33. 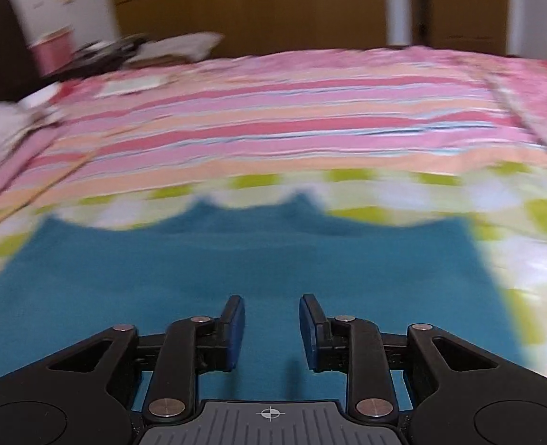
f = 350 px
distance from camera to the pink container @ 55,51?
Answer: Roughly 1113 mm.
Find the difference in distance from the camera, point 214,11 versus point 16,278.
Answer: Roughly 1508 mm.
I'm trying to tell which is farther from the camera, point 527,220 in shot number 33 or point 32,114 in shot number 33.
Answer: Point 32,114 in shot number 33.
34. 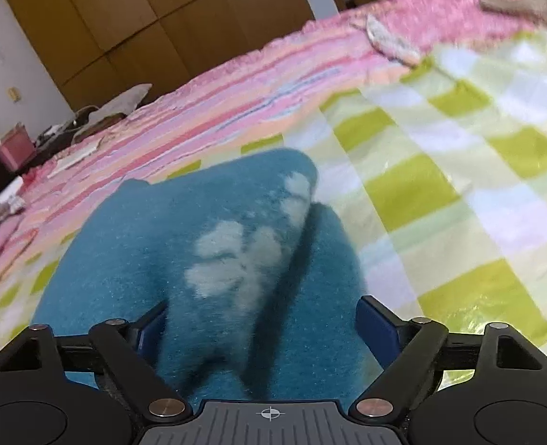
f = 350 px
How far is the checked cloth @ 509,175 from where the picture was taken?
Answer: Roughly 209 mm.
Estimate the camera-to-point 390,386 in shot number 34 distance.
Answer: Roughly 64 mm.
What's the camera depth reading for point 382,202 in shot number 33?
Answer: Roughly 354 mm.
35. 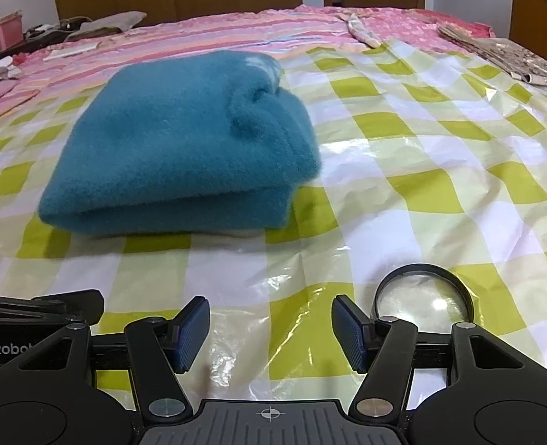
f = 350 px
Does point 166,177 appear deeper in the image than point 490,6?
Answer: No.
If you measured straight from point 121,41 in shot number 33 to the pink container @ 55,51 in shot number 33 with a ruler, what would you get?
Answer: Roughly 342 mm.
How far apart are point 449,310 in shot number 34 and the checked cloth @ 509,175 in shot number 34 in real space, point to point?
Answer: Roughly 122 mm.
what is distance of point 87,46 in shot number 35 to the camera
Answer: Roughly 1034 mm.
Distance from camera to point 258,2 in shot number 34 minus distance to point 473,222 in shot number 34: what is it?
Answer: Roughly 1579 mm.
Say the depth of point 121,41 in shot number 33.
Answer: Roughly 1366 mm.
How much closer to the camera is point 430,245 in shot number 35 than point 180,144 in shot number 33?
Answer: 321 mm.
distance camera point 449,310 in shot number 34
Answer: Roughly 157 mm.
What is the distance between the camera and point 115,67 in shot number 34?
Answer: Roughly 1898 mm.
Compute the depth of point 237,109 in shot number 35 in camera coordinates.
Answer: Roughly 251 mm.
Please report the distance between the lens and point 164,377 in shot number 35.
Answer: Roughly 66 mm.
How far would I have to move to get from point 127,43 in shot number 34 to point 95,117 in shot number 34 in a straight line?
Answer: Roughly 793 mm.
